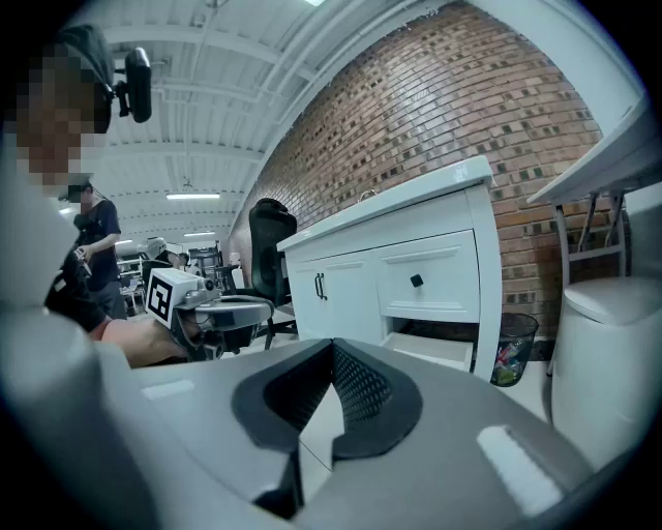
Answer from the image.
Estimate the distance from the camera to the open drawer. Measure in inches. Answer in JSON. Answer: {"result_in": 15}
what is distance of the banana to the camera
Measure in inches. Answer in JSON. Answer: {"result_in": null}
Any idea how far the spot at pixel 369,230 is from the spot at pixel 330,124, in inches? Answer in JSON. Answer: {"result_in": 48}
